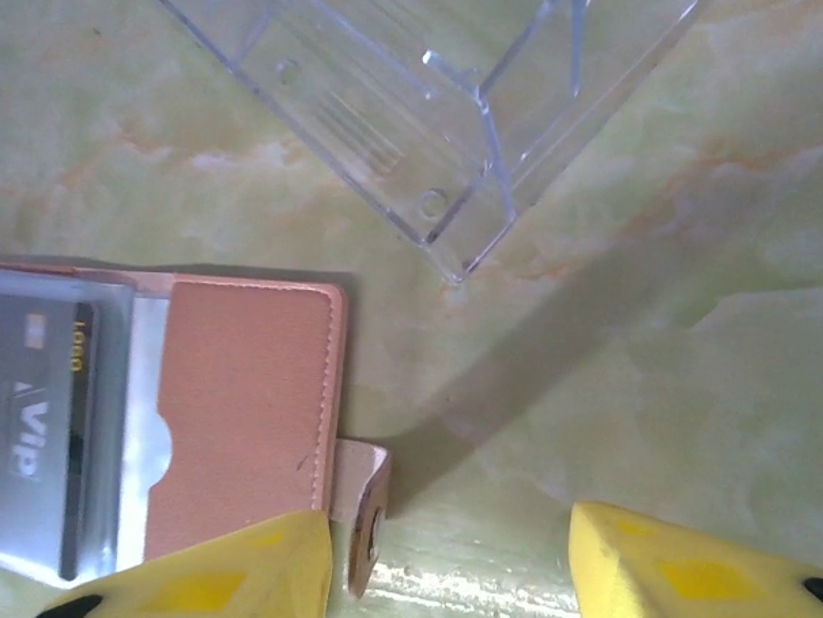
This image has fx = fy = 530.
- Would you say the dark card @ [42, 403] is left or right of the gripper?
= left
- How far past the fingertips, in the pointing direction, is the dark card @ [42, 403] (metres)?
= 0.072
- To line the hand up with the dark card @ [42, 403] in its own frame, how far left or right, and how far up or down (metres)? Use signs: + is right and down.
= -0.128, 0.021
